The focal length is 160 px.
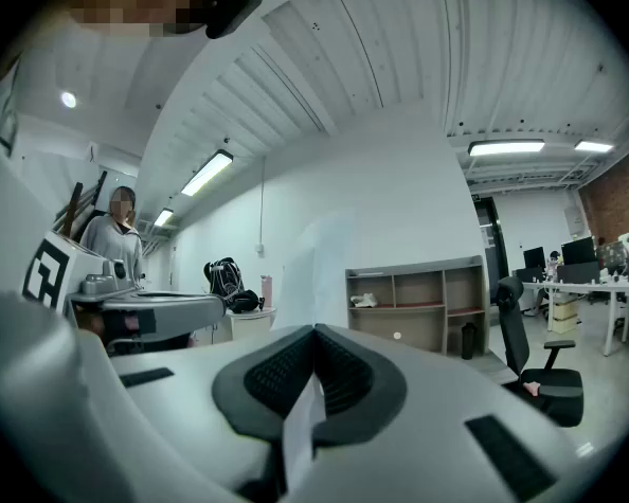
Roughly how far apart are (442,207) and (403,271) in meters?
0.547

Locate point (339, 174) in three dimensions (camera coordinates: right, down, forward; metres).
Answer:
(0.228, -0.714, 1.380)

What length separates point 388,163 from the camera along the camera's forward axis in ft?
3.792

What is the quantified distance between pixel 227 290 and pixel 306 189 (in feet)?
3.974

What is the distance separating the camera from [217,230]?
241.1cm

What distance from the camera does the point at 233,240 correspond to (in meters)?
2.111

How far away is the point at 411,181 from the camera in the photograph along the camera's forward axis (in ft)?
3.448

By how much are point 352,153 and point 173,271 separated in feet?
17.305

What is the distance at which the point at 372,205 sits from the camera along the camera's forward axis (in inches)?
47.13

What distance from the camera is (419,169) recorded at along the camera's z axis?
40.17 inches

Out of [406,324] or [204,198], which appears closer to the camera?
[406,324]

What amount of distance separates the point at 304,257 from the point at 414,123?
1.721 metres

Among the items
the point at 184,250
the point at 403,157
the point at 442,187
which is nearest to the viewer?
the point at 442,187

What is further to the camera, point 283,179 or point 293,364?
point 283,179

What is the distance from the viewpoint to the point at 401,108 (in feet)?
3.652

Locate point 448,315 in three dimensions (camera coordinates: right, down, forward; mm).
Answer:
(788, 380, 744)

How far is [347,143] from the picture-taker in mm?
1370

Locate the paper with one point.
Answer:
(301,430)
